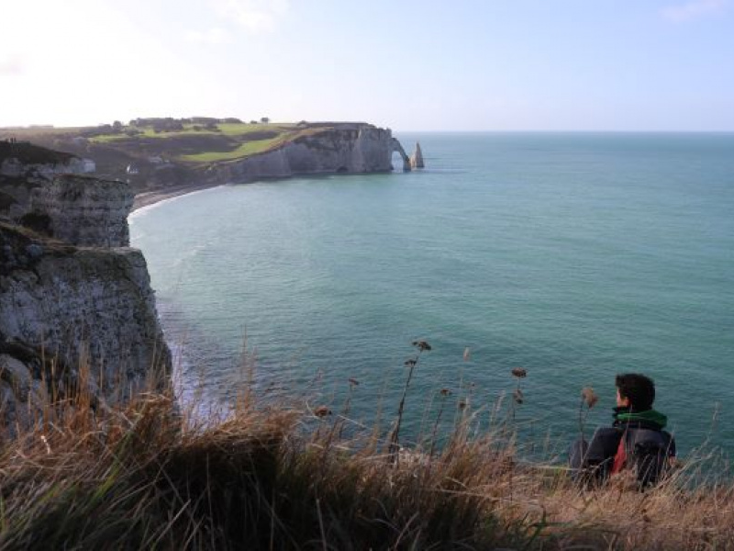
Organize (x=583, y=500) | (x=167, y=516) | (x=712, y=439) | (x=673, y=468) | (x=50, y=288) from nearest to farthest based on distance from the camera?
(x=167, y=516) → (x=583, y=500) → (x=673, y=468) → (x=50, y=288) → (x=712, y=439)

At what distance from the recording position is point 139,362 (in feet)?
58.8

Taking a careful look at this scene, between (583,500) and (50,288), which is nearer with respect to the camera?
(583,500)

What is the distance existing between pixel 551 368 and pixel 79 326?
2080 centimetres

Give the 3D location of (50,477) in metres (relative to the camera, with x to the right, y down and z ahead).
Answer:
(-1.51, 0.96, 3.09)

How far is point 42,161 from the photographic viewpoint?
29.7 m

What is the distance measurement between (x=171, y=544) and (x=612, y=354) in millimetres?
31902

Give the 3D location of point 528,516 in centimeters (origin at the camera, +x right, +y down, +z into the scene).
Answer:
(97, 146, 385)

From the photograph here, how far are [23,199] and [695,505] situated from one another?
2922 cm

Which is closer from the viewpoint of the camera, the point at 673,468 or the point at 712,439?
the point at 673,468

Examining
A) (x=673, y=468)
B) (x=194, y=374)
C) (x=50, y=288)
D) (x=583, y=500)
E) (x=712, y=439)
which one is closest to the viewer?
(x=583, y=500)

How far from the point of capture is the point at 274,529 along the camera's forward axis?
10.8 ft

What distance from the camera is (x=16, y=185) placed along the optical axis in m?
28.4

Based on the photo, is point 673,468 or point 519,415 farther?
point 519,415

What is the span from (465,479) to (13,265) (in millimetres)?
15190

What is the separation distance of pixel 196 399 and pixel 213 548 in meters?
1.06

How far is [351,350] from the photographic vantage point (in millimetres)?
31693

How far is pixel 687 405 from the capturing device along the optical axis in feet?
85.3

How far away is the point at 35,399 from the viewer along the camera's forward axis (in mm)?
3938

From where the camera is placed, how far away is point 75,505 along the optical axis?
114 inches

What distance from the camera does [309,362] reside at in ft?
98.6

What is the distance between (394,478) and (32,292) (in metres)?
14.7

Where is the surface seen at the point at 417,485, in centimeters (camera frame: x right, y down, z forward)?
(28, 117, 356)
